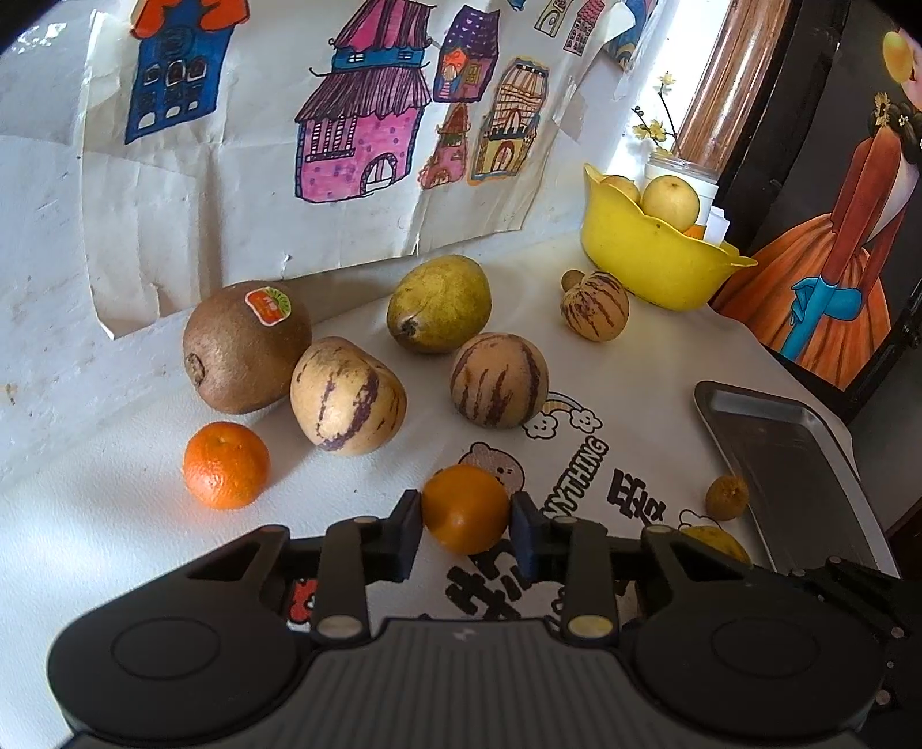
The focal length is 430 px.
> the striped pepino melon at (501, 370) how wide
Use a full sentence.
To fit around the striped pepino melon at (501, 370), the fingers should spread 0.048 m.
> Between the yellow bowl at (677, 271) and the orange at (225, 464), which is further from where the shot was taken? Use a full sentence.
When the orange at (225, 464) and the yellow bowl at (677, 271) are compared by camera distance, the farther is the yellow bowl.
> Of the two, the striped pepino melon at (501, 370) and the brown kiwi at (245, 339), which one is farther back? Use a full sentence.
Of the striped pepino melon at (501, 370) and the brown kiwi at (245, 339), the one sitting further away is the striped pepino melon.
